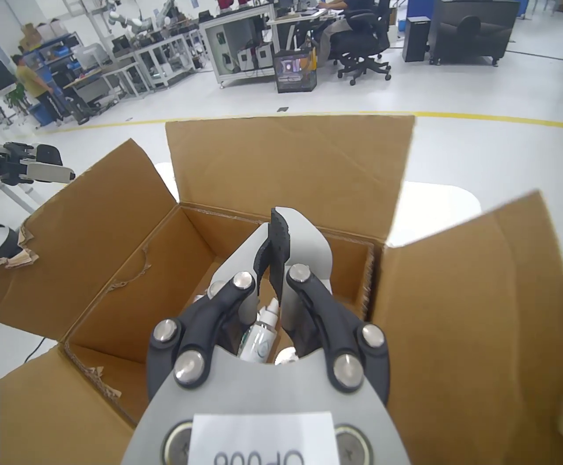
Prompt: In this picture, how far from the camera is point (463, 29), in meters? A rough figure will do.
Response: Its depth is about 2.07 m.

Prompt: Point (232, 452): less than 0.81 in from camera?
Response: no

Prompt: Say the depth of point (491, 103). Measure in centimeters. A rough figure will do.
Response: It's 158 cm away.

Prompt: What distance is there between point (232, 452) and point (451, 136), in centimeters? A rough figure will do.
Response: approx 204 cm

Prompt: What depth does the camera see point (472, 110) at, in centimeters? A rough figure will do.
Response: That's 159 cm.

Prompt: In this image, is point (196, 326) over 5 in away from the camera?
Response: no

